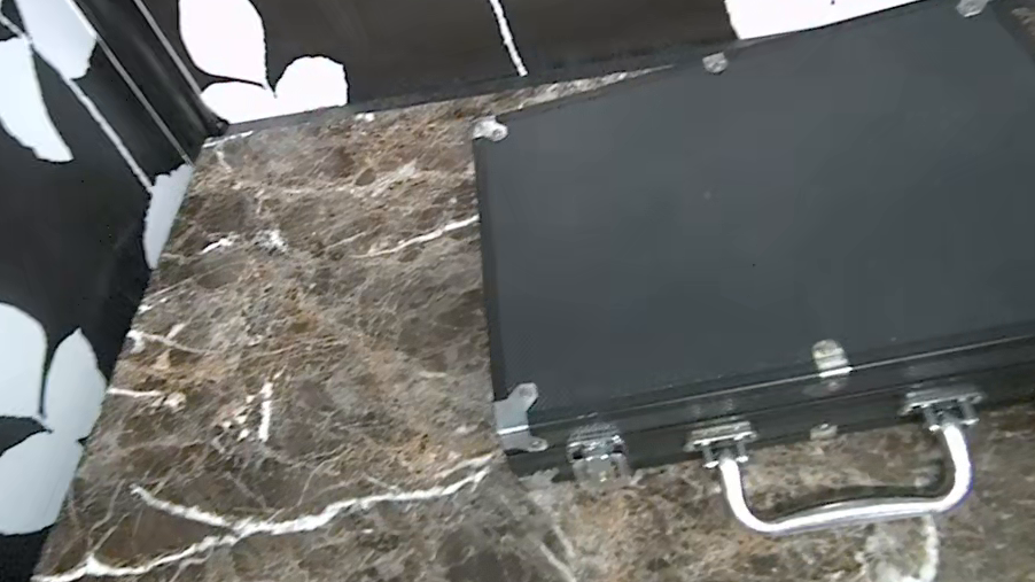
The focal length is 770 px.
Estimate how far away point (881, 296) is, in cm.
33.8
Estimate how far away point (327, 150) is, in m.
0.611
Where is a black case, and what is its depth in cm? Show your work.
Position in the image: (811, 232)
Edges: (813, 31), (876, 425)
Apparent span = sqrt((876 - 813)^2 + (425 - 31)^2) = 399 px
Real span: about 20.8 cm
Depth = focal length * real span / apparent span = 770 * 20.8 / 399 = 40.1 cm
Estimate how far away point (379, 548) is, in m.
0.403
